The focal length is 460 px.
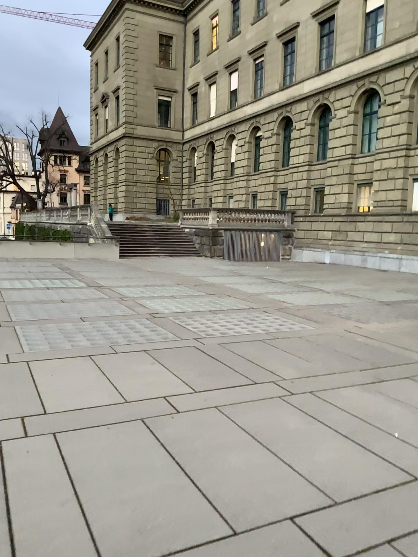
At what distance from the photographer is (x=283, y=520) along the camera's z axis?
2.73 meters

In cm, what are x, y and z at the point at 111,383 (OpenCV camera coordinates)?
(-101, 115, 480)

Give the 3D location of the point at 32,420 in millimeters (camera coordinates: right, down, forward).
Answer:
(-1489, 1252, 3920)

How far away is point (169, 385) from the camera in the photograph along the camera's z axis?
4.88 metres

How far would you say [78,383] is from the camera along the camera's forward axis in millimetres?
4723

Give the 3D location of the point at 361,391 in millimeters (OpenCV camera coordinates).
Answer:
(1644, 1280, 4957)

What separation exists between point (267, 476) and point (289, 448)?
49 centimetres

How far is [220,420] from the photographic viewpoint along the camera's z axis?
13.5 ft

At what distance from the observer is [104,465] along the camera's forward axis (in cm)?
326

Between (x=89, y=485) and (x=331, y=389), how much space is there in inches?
114

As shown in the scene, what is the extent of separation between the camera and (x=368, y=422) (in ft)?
13.8

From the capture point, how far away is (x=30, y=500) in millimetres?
2793

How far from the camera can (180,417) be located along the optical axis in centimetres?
412

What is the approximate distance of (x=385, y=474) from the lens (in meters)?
3.32
